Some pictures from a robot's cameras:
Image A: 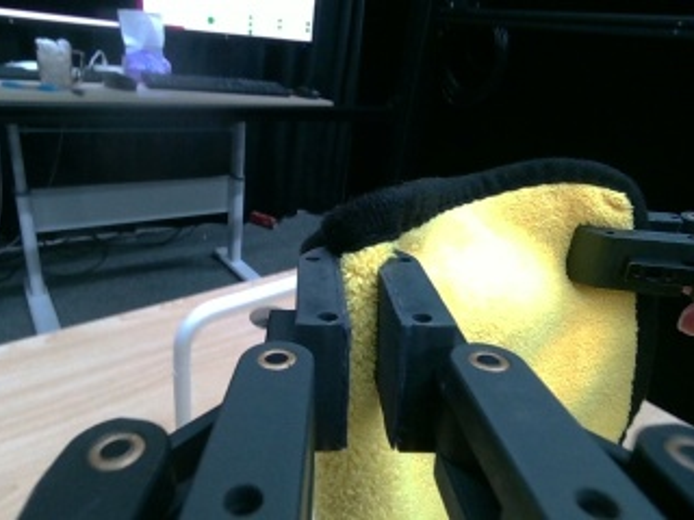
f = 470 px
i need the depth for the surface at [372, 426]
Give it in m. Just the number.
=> 0.10
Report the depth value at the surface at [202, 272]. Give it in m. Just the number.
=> 1.87
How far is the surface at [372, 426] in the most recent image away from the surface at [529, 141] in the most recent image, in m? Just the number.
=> 1.39
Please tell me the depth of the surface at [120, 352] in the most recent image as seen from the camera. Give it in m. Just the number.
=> 0.45
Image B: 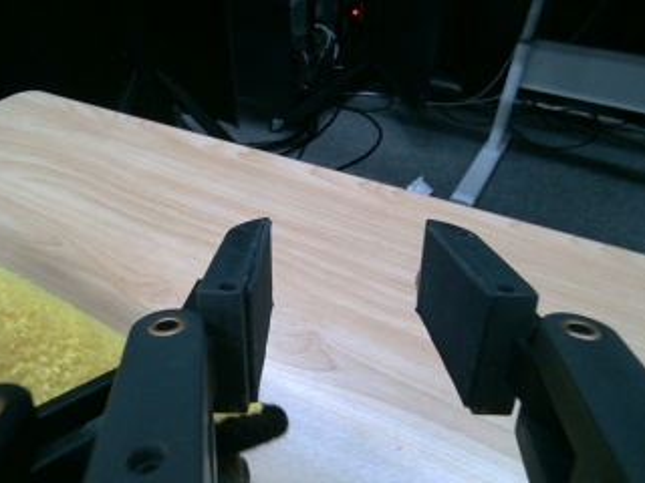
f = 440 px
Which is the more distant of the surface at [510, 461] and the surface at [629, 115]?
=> surface at [629, 115]
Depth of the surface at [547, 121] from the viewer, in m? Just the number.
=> 1.68
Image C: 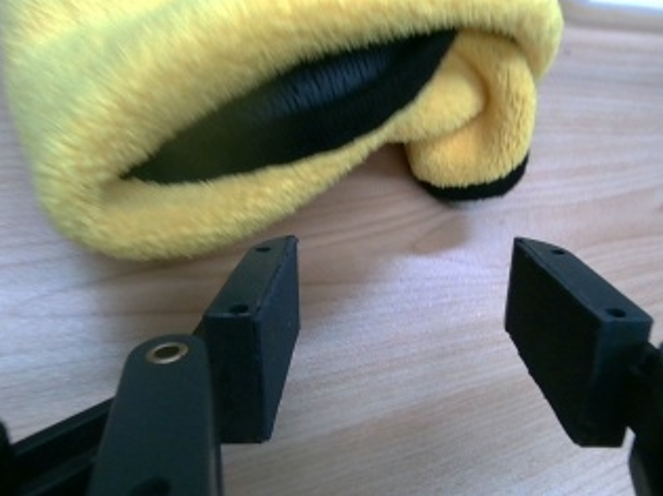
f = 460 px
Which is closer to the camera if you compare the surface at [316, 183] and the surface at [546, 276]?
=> surface at [546, 276]
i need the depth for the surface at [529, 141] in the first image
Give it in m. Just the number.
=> 1.34
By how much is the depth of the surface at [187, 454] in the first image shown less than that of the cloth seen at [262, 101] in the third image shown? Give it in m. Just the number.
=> 0.03
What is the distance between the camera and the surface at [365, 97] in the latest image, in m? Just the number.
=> 0.10
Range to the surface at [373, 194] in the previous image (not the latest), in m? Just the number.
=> 0.36
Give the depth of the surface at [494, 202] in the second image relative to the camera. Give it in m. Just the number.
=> 1.34
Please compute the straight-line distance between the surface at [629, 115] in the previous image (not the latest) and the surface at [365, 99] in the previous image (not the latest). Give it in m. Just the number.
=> 0.97
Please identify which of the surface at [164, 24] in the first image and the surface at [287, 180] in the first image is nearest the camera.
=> surface at [164, 24] in the first image
